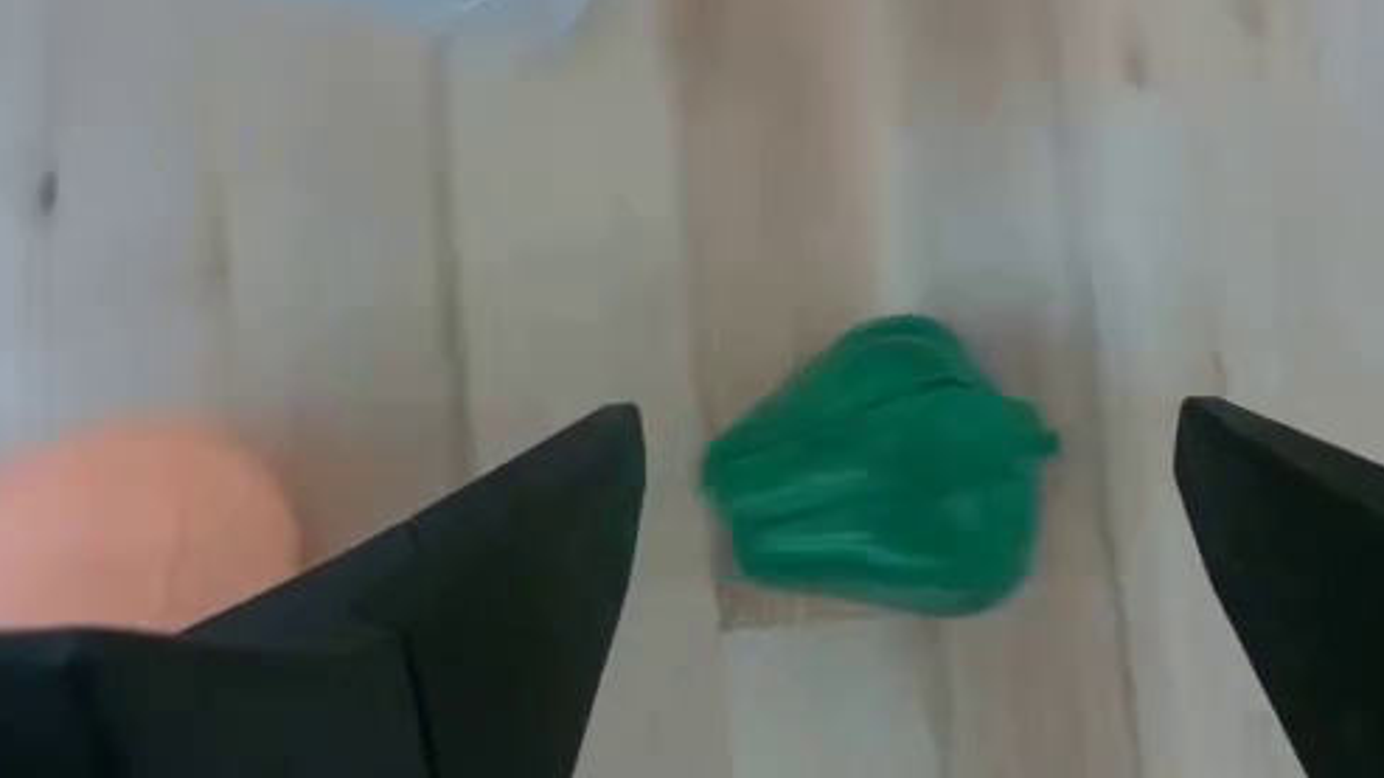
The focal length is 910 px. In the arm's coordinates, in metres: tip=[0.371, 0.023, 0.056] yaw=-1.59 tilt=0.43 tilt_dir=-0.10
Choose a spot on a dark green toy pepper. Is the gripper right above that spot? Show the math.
Dark green toy pepper: at (874, 470)
Where the gripper would land: (887, 415)
Offset right in the image ≈ -0.002 m
Offset up in the image ≈ -0.008 m
Image right, in the arm's axes = (cos(yaw), sin(yaw)) = (cos(-1.59), sin(-1.59)) = (-0.019, -1.000)
Image up, in the arm's axes = (-sin(yaw), cos(yaw)) = (1.000, -0.019)
Move = offset right × image right + offset up × image up = -0.002 × (-0.019, -1.000) + (-0.008) × (1.000, -0.019) = (-0.008, 0.002) m
Target = tip + move = (0.371, 0.023) + (-0.008, 0.002) = (0.363, 0.025) m
Distance to move = √((-0.008)² + 0.002²) = 0.008 m
Lined up (within 0.02 m)? 0.008 < 0.02, so yes
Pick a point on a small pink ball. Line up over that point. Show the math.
Small pink ball: at (122, 529)
Where the gripper would land: (887, 415)
Offset right in the image ≈ -0.114 m
Offset up in the image ≈ -0.016 m
Image right, in the arm's axes = (cos(yaw), sin(yaw)) = (cos(-1.59), sin(-1.59)) = (-0.019, -1.000)
Image up, in the arm's axes = (-sin(yaw), cos(yaw)) = (1.000, -0.019)
Move = offset right × image right + offset up × image up = -0.114 × (-0.019, -1.000) + (-0.016) × (1.000, -0.019) = (-0.014, 0.114) m
Target = tip + move = (0.371, 0.023) + (-0.014, 0.114) = (0.357, 0.137) m
Distance to move = √((-0.014)² + 0.114²) = 0.115 m
Already lined up (within 0.02 m)? 0.115 ≥ 0.02, so no
